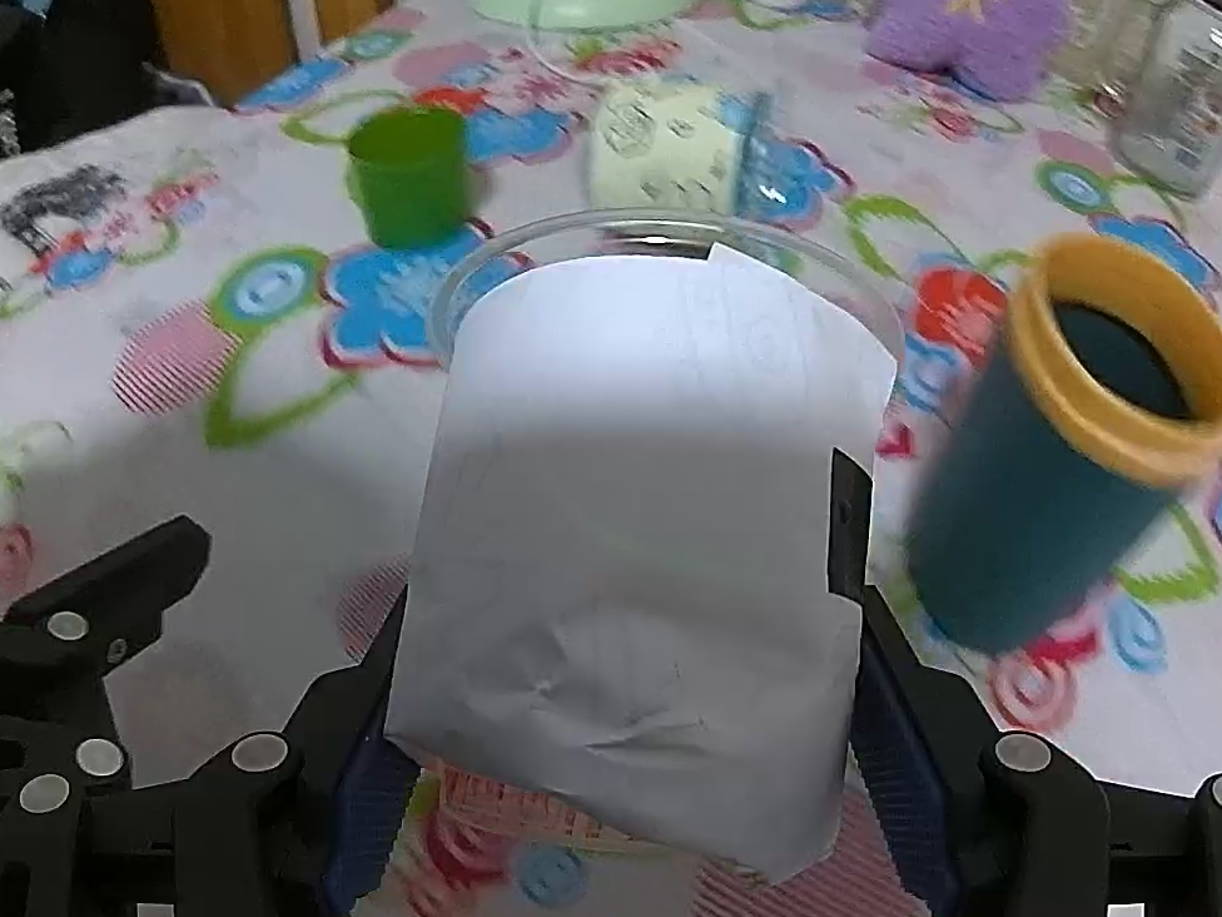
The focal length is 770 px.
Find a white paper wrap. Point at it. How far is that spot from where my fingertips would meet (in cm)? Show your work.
Where the fingertips would meet: at (646, 617), depth ≈ 12.9 cm
White paper wrap: at (627, 633), depth ≈ 8.0 cm
Ahead = object depth − fingertip depth = 8.0 − 12.9 = -4.9 cm
Right of the fingertips ≈ -0.2 cm
Down from the fingertips ≈ -1.2 cm
Straight-line distance = √(ahead² + right² + down²) = √((-4.9)² + (-0.2)² + (-1.2)²) = 5.0 cm
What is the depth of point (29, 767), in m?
0.07
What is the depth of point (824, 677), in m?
0.09
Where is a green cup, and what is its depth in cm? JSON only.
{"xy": [418, 163], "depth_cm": 28.5}
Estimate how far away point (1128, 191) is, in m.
0.39
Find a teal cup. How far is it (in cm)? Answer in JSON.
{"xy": [1107, 395], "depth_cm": 12.9}
